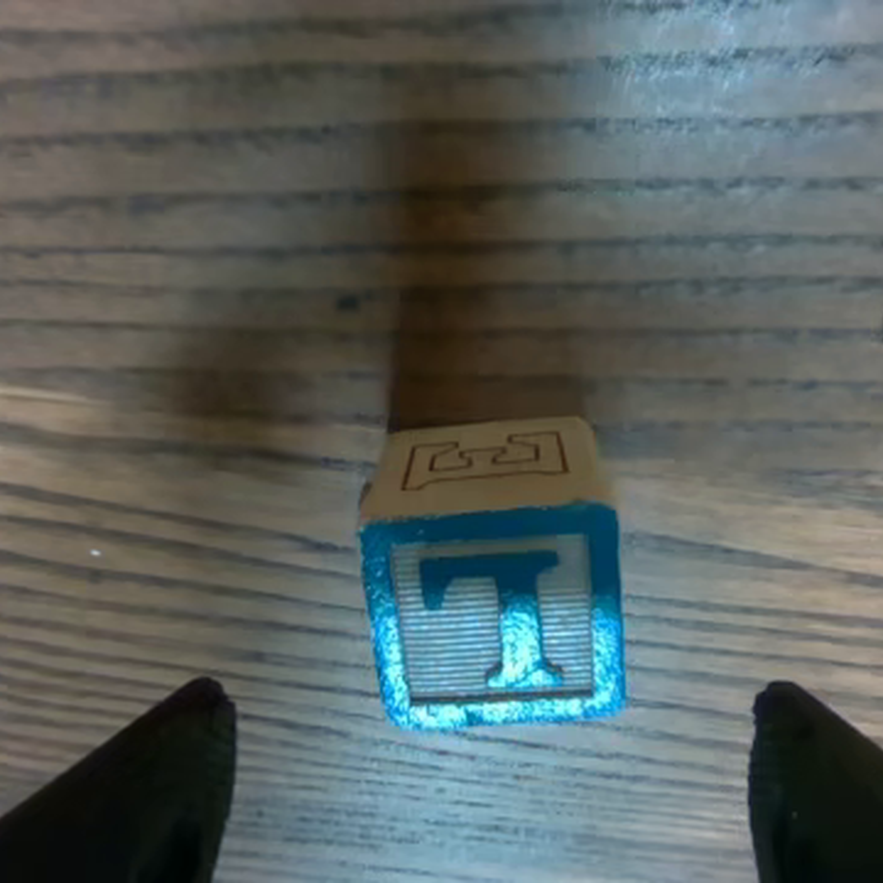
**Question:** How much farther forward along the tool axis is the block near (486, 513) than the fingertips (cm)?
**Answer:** 0.7 cm.

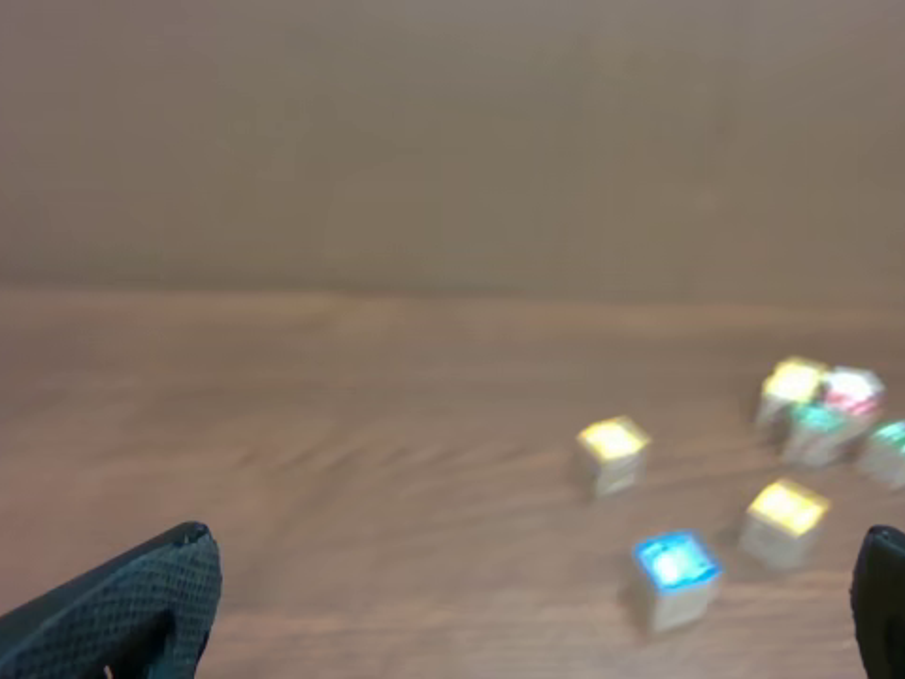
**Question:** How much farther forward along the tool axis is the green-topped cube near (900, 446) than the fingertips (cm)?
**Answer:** 26.5 cm.

